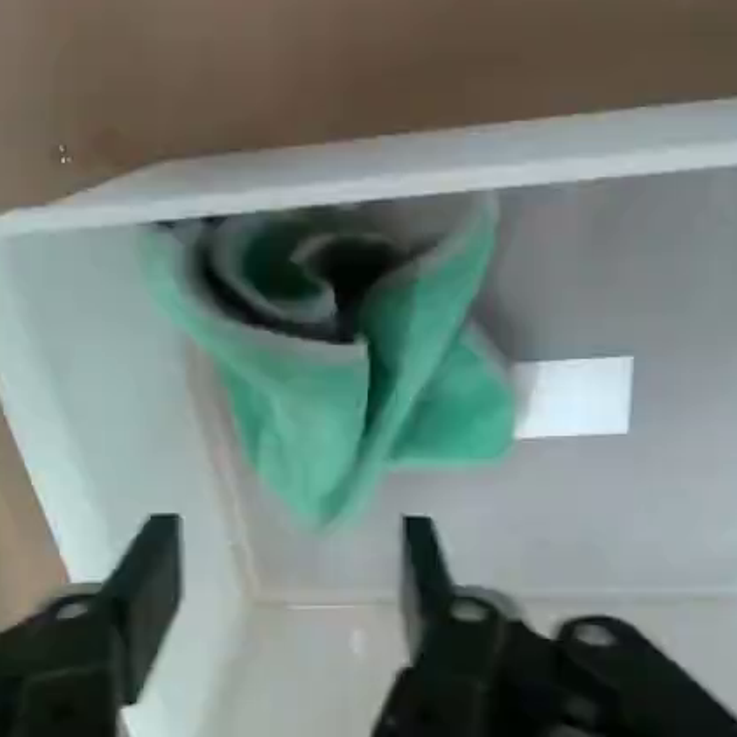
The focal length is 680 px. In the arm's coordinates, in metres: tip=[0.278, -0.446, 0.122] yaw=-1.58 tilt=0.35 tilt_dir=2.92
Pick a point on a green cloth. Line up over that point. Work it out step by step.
Green cloth: pixel (370, 372)
Spot straight below the gripper: (322, 389)
Error right in the picture ≈ 0.014 m
Error up in the picture ≈ -0.004 m
Picture right, in the arm's axes = (cos(yaw), sin(yaw)) = (cos(-1.58), sin(-1.58)) = (-0.009, -1.000)
Picture up, in the arm's axes = (-sin(yaw), cos(yaw)) = (1.000, -0.009)
Move = error right × picture right + error up × picture up = 0.014 × (-0.009, -1.000) + (-0.004) × (1.000, -0.009) = (-0.004, -0.014) m
New position = tip + move = (0.278, -0.446) + (-0.004, -0.014) = (0.274, -0.460) m
Distance to move = √((-0.004)² + (-0.014)²) = 0.015 m
Already lined up (within 0.02 m)? 0.015 < 0.02, so yes
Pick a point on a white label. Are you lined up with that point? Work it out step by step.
White label: pixel (575, 398)
Spot straight below the gripper: (322, 389)
Error right in the picture ≈ 0.095 m
Error up in the picture ≈ -0.034 m
Picture right, in the arm's axes = (cos(yaw), sin(yaw)) = (cos(-1.58), sin(-1.58)) = (-0.009, -1.000)
Picture up, in the arm's axes = (-sin(yaw), cos(yaw)) = (1.000, -0.009)
Move = error right × picture right + error up × picture up = 0.095 × (-0.009, -1.000) + (-0.034) × (1.000, -0.009) = (-0.035, -0.095) m
New position = tip + move = (0.278, -0.446) + (-0.035, -0.095) = (0.243, -0.541) m
Distance to move = √((-0.035)² + (-0.095)²) = 0.101 m
Lined up (within 0.02 m)? 0.101 ≥ 0.02, so no
